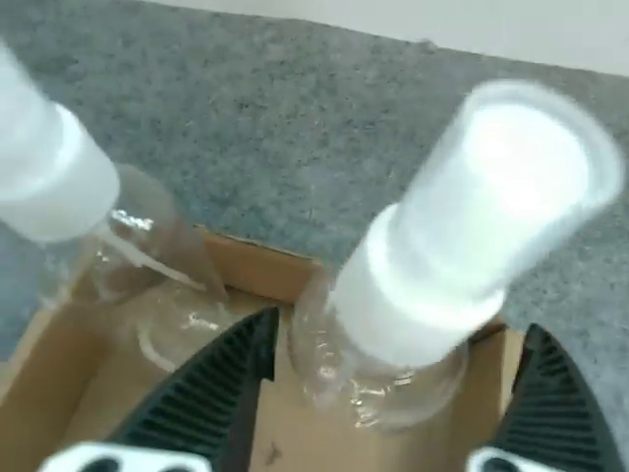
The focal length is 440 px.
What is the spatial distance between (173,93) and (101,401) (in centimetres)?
15.6

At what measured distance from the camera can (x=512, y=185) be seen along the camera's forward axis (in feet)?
0.154

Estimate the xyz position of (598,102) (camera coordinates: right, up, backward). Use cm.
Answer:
(14.8, 7.3, -24.3)

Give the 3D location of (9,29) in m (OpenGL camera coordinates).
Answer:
(-0.187, 0.123, -0.259)

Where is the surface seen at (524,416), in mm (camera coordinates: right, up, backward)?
(35, -32, -79)

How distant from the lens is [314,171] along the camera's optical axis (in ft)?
0.719

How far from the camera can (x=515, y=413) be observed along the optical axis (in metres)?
0.079

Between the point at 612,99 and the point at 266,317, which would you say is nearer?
the point at 266,317

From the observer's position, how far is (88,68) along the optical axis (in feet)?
0.808

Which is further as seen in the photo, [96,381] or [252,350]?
[96,381]

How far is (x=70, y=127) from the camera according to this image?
0.079m

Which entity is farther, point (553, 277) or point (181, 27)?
point (181, 27)

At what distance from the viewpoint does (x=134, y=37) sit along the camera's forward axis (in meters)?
0.258

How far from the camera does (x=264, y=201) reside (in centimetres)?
21.1

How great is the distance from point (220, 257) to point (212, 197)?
5.3 centimetres

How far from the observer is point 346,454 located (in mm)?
163

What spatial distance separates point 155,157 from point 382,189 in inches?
4.47

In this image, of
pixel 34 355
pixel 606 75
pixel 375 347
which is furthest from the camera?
pixel 606 75

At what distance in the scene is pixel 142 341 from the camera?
179 millimetres

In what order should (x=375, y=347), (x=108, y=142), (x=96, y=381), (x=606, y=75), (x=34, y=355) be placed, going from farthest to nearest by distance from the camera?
(x=606, y=75) > (x=108, y=142) > (x=96, y=381) > (x=34, y=355) > (x=375, y=347)

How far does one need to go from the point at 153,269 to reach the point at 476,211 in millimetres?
84

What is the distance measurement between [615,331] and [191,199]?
0.643 ft

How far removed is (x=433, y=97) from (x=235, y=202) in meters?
0.122
